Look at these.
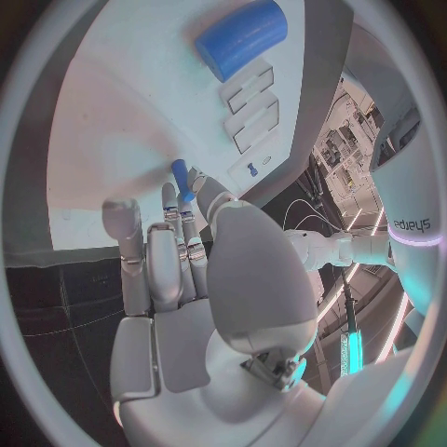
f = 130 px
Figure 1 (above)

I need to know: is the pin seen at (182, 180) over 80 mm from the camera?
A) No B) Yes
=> B
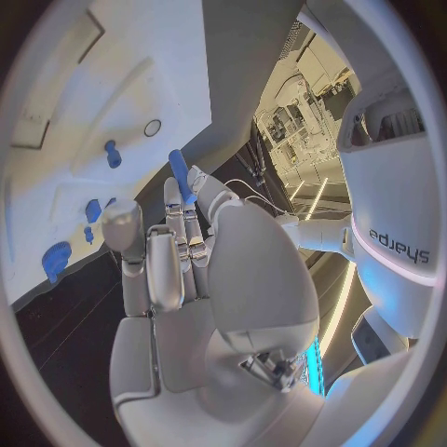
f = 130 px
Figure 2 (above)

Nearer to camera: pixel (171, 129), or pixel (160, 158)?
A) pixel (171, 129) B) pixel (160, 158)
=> A
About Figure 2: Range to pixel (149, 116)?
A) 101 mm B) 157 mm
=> A
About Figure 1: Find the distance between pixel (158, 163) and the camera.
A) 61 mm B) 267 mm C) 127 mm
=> C
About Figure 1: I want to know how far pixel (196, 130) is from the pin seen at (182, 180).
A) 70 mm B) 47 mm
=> B
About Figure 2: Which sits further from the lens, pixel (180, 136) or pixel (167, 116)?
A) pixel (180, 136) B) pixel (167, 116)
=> A
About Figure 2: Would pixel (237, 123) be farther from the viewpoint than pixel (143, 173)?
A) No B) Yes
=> B
